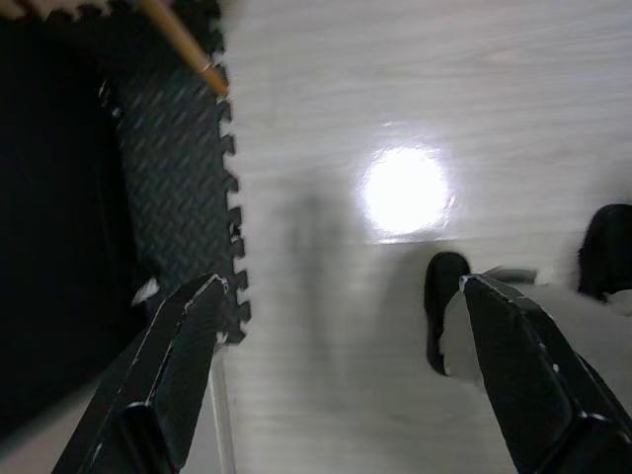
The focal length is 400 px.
Query: Work out how far the point at <482, 163> is from the camera's viewpoint. Answer in a sentence.
Result: I'd say 58.8cm.
Query: What depth does the camera see the point at <450, 53> at? Tell me briefly.
Result: Roughly 57.7cm.
Query: Along the viewing direction, how far away is the point at <138, 455>? Tell me briefly.
Result: Maybe 7.0cm.
